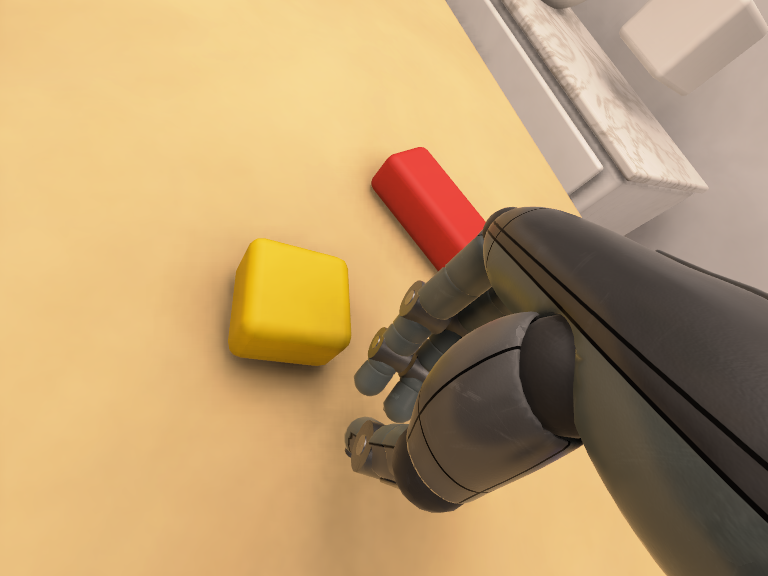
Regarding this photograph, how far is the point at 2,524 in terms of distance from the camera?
146 millimetres

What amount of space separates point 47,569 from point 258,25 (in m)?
0.42

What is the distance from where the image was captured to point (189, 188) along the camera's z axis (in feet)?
0.84

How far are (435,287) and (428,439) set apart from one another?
0.07 m

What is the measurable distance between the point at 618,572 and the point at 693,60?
1.31m

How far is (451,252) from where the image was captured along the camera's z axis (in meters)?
0.32

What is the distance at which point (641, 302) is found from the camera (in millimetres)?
72

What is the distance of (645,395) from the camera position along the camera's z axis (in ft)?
0.20

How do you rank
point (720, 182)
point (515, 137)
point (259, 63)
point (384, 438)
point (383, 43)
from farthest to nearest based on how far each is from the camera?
point (720, 182), point (515, 137), point (383, 43), point (259, 63), point (384, 438)

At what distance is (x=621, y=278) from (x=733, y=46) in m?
1.50

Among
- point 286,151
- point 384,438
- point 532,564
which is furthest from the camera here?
point 286,151

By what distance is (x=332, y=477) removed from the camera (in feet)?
0.71

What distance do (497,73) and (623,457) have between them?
131.3cm

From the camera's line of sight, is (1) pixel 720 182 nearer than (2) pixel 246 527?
No

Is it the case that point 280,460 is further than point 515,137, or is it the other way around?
point 515,137

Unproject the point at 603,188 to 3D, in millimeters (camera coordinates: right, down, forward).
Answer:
(548, -248, 1006)

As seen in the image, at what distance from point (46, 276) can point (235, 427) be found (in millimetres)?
114

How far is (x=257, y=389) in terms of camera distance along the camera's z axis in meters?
0.22

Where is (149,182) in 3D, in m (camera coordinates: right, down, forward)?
(-0.141, -0.063, 0.242)

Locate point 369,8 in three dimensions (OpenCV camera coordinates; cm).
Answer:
(-1.9, -36.8, 53.2)

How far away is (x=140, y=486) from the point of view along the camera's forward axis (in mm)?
172

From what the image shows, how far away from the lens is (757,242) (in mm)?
1372

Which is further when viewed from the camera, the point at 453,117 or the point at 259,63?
the point at 453,117
